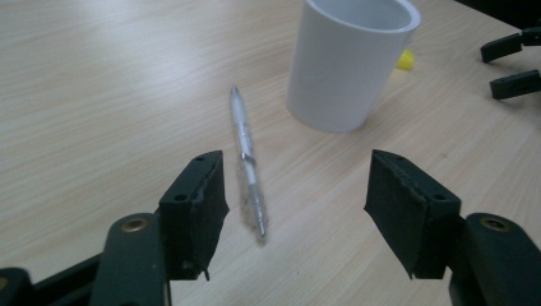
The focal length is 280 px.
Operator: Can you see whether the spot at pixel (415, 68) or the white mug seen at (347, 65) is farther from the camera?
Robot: the spot at pixel (415, 68)
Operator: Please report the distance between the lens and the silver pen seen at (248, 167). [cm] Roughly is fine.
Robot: approx. 22cm
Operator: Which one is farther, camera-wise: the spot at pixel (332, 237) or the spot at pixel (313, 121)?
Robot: the spot at pixel (313, 121)
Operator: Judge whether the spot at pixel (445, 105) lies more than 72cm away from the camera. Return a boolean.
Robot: false
